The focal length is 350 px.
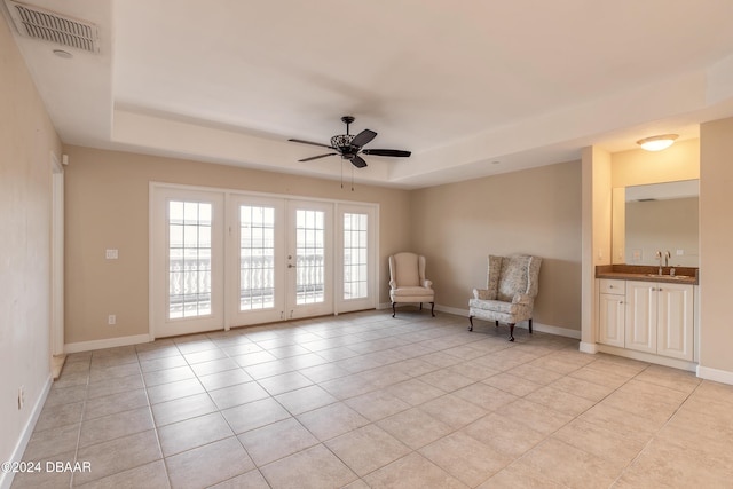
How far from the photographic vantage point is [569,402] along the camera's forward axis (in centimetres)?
293

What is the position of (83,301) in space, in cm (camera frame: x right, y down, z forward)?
(-343, 69, 429)

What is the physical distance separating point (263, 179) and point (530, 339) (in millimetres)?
4630

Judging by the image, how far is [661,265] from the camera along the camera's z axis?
429cm

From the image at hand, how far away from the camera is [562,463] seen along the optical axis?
212 cm

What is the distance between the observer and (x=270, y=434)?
8.02 feet

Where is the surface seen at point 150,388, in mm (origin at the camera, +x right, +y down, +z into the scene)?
(-1952, 1305, 3201)

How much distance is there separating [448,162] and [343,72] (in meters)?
2.76

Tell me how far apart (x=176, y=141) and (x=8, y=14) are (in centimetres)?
265

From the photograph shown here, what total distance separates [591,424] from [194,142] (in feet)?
16.8

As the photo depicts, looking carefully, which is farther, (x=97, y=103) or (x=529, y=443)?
(x=97, y=103)

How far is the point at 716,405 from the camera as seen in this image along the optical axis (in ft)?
9.38

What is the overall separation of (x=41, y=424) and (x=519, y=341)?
16.2 feet

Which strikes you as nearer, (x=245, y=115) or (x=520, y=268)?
(x=245, y=115)

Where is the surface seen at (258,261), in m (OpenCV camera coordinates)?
(-1.72, 0.27, 5.61)

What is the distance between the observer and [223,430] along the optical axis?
8.21 feet

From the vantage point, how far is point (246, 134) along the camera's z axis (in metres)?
4.97

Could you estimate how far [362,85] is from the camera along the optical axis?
132 inches

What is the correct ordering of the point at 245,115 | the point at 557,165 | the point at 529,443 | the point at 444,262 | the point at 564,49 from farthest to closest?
the point at 444,262
the point at 557,165
the point at 245,115
the point at 564,49
the point at 529,443

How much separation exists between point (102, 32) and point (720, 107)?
185 inches

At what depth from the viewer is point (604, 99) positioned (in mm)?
3658

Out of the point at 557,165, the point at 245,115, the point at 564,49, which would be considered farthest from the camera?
the point at 557,165
